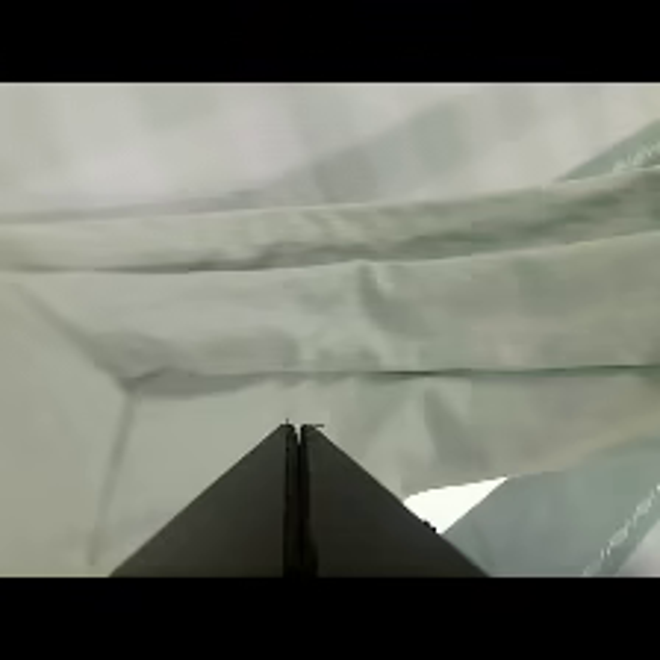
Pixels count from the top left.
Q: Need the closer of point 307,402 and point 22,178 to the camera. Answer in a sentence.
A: Pretty sure it's point 22,178.
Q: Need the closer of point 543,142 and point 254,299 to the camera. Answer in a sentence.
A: Pretty sure it's point 254,299.
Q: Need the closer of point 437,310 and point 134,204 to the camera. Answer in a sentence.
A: Pretty sure it's point 134,204.
